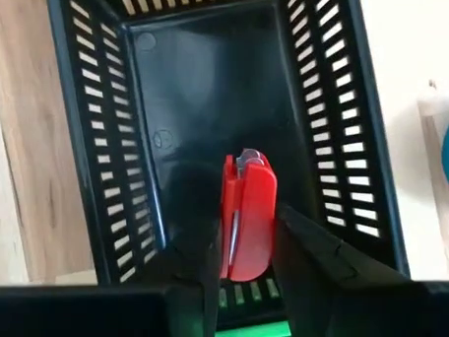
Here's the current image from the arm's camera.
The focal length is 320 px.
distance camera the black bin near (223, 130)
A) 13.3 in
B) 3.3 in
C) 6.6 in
C)
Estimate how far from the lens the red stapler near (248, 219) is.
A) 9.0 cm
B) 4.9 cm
A)
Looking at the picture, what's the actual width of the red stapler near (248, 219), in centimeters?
1.5 cm
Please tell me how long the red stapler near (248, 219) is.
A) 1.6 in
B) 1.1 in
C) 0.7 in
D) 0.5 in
A)
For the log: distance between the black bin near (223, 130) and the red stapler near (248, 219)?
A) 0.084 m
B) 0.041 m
A)
